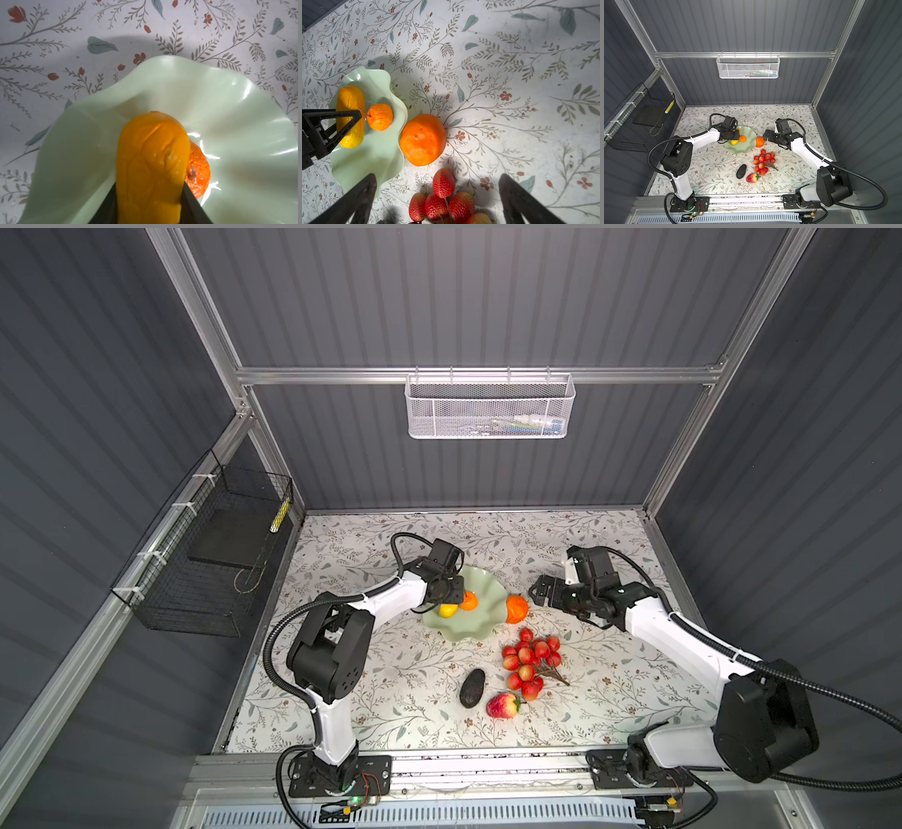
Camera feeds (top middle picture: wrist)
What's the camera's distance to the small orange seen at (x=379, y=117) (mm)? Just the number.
233

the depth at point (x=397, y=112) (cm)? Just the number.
25.8

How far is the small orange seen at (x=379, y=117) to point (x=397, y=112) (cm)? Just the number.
3.6

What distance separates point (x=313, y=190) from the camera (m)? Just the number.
0.371

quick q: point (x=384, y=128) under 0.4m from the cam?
yes

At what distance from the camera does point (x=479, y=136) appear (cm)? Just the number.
20.6

